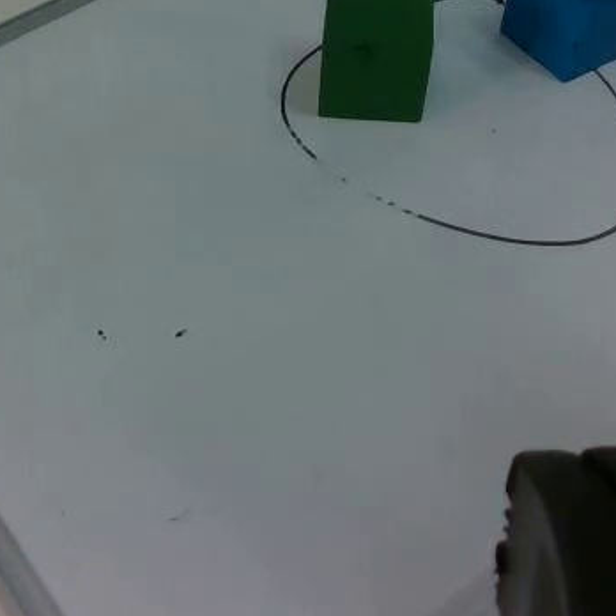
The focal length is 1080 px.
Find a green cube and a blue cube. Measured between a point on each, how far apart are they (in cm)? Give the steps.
Green cube: pixel (376, 50), depth ≈ 50.4 cm
Blue cube: pixel (581, 0), depth ≈ 51.1 cm
Gap across the image ≈ 10.0 cm
Depth gap = 51.1 − 50.4 = 0.7 cm
Straight-line distance = √(gap across the image² + depth gap²) = √(10.0² + 0.7²) = 10.0 cm
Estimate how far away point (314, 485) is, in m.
0.412
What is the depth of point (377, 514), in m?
0.403
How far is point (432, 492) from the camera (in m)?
0.407
